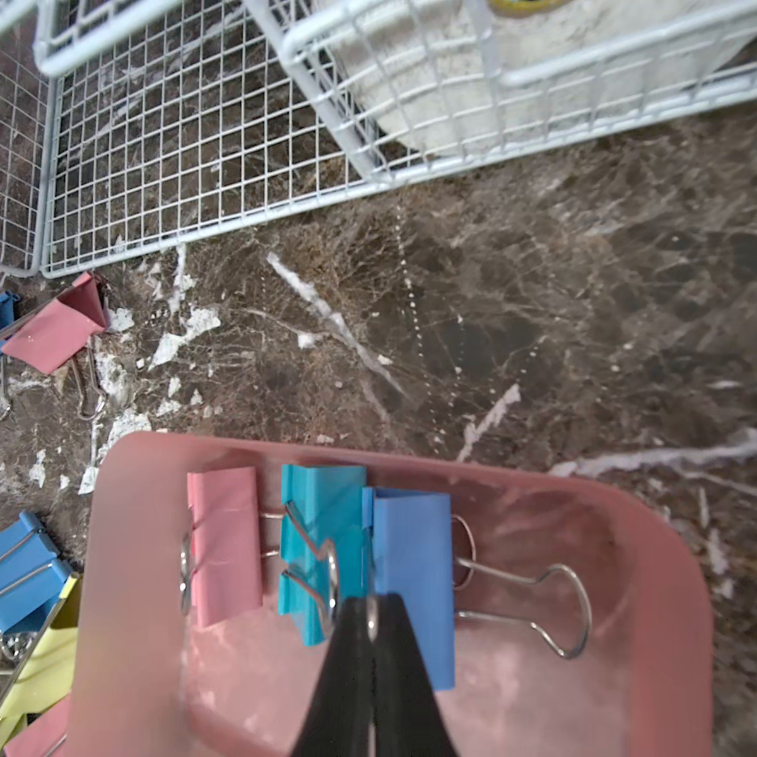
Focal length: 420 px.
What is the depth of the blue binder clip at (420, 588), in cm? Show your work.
Real size ≈ 2.4 cm
Edges: (373, 589), (453, 588)
Apparent size = √((453 − 373)² + (589 − 588)²) = 80 px
Depth = focal length × real size / apparent size = 420 × 2.4 / 80 = 12.6 cm
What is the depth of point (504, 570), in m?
0.14
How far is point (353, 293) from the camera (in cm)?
16.9
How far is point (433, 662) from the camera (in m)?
0.12
